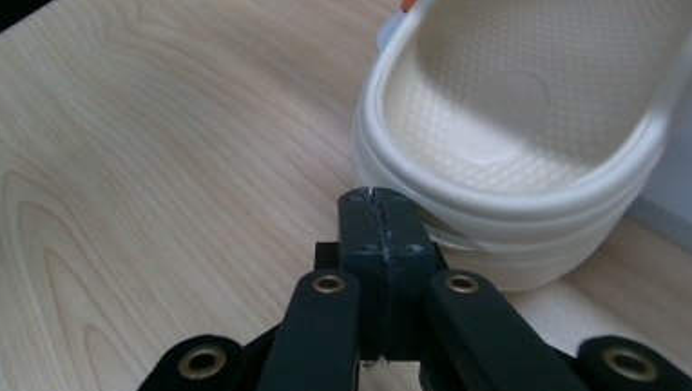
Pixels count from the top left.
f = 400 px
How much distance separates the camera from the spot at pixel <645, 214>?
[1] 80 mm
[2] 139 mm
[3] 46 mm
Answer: 2
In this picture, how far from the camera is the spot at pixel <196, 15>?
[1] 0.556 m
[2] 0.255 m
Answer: 2
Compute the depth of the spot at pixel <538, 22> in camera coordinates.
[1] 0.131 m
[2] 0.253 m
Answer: 1
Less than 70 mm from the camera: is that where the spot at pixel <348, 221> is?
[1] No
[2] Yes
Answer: 1
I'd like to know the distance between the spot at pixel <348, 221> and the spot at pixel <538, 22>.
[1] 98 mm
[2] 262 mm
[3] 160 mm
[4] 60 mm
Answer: 1
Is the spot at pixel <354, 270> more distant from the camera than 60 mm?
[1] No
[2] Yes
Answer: 2
